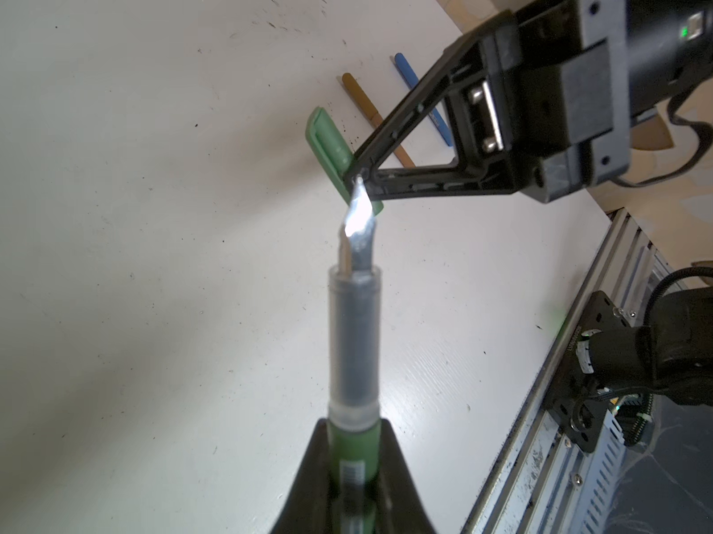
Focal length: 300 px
Between pixel (191, 169) and pixel (442, 266), the greater distance from the camera belongs to pixel (442, 266).
Pixel (465, 188) sits 14.3 cm from the camera.
The distance between the lens and pixel (333, 46) is 37.3 cm.
The distance from the camera to pixel (486, 174) comes out to 13.6 cm.
From the lens, pixel (305, 19) is about 37.0 cm away.
From the viewpoint of this photo, pixel (537, 408) is 32.2 cm away.
